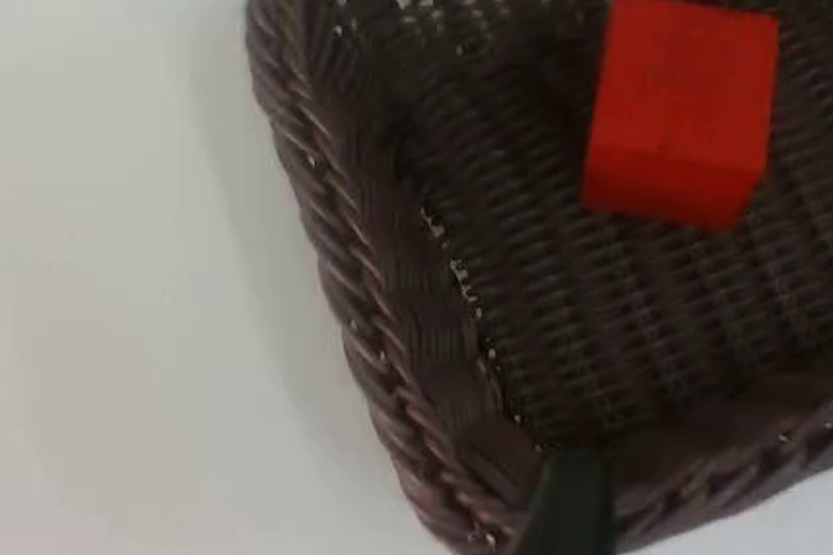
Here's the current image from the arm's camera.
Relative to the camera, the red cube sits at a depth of 333 mm.
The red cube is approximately 49 mm in width.
